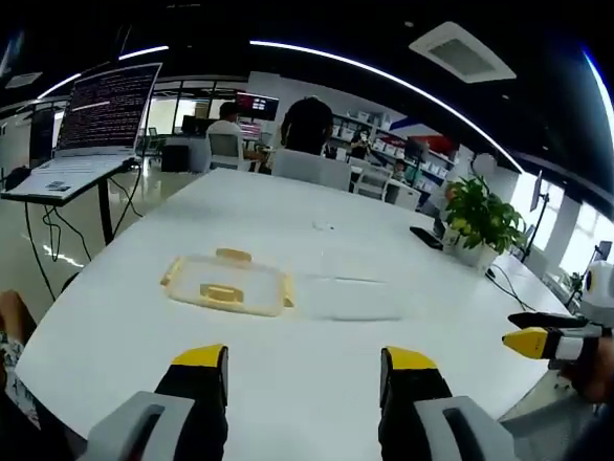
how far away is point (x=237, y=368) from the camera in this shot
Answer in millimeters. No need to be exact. 194 mm
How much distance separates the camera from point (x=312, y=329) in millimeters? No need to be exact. 276 mm
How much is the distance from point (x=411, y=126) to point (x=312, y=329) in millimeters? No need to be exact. 6220 mm
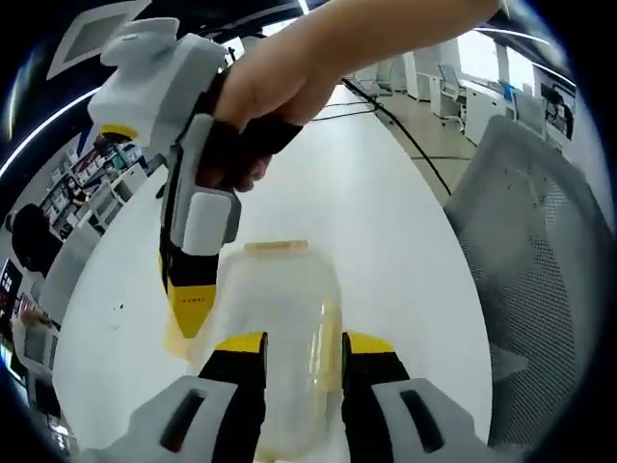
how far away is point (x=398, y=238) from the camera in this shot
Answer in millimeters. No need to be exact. 239 mm
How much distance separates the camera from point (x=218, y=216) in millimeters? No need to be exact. 90 mm
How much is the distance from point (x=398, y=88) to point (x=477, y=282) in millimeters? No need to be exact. 5344 mm
